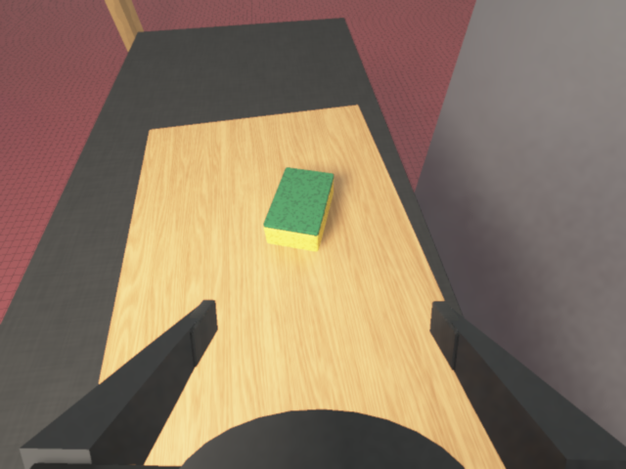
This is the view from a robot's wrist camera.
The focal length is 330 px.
Input: Work out which of the spot at pixel 222,232 and the spot at pixel 72,99 is closer to the camera.
Output: spot at pixel 222,232
Input: For this image, determine the depth of the sponge at 299,209. [cm] Just the number.
Output: 41.0
Input: If I'm looking through this camera, how far away is the spot at pixel 119,194, in cm? Just the number.
Output: 48.7
Input: What distance is the spot at pixel 237,415 from the camera at, in cm? Just the number.
Output: 31.2
Input: I'd like the distance from the camera to the spot at pixel 373,368. [cm] Just the number.
Output: 33.4
Input: I want to know how far the spot at pixel 81,141 is from the camera. [cm] Just the number.
Output: 170.3
Input: For this image, is the spot at pixel 122,247 less than 92 cm away from the camera? True or false?
Output: True
